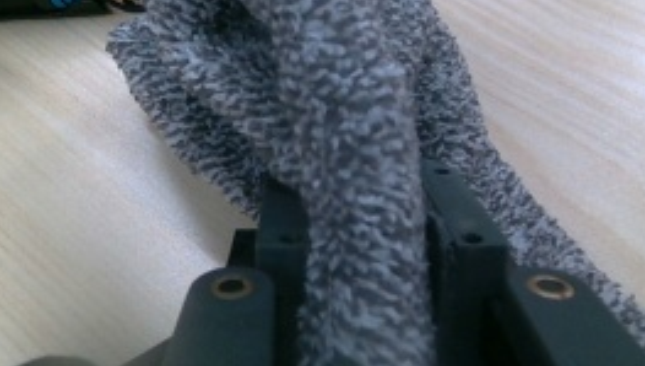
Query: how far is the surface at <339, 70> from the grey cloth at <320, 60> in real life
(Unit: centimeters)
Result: ~0.3 centimetres
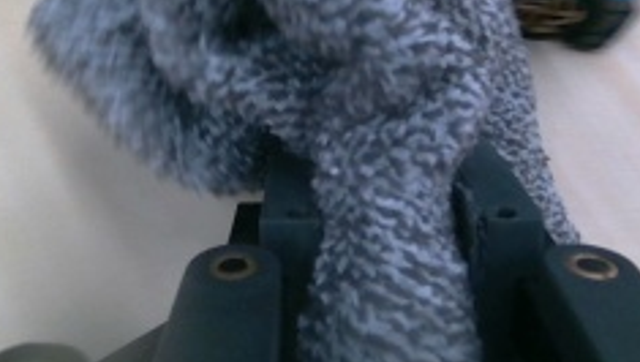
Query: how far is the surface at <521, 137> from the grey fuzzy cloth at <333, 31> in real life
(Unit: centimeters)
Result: ~4.6 centimetres
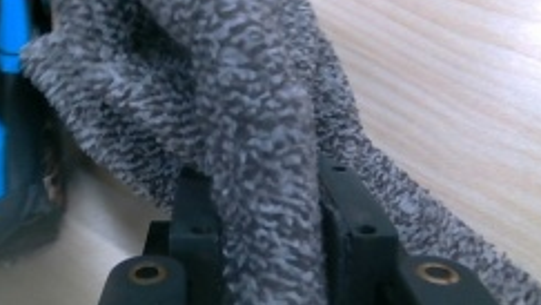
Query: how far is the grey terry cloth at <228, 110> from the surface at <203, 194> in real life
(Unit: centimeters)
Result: ~1.7 centimetres
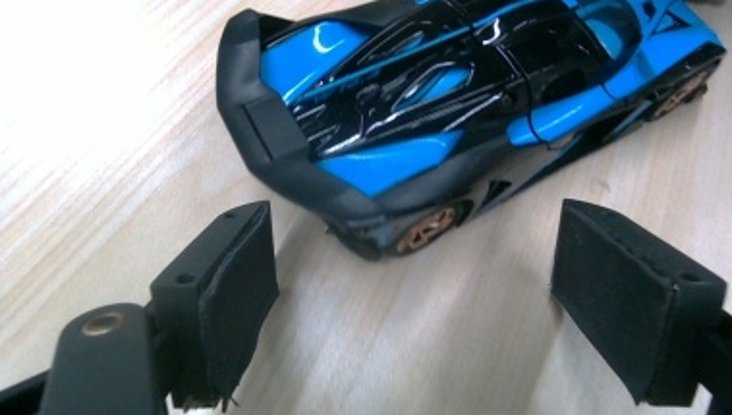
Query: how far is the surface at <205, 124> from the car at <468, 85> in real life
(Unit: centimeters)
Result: ~8.1 centimetres
